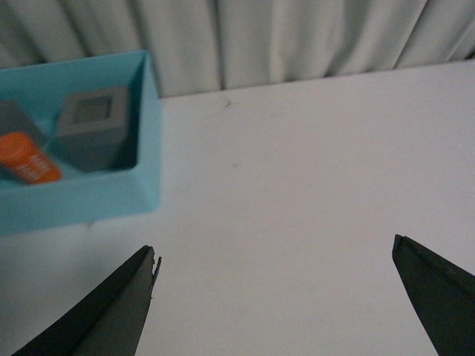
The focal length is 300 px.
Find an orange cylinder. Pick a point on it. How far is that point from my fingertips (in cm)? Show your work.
Where the fingertips would meet: at (261, 247), depth ≈ 10.0 cm
Orange cylinder: at (20, 156), depth ≈ 36.9 cm
Ahead = object depth - fingertip depth = 36.9 - 10.0 = 26.9 cm
Right of the fingertips ≈ -28.2 cm
Down from the fingertips ≈ -5.5 cm
Distance = √(ahead² + right² + down²) = √(26.9² + (-28.2)² + (-5.5)²) = 39.4 cm
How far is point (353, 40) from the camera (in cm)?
49.6
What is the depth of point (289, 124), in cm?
48.7
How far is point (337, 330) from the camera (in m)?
0.314
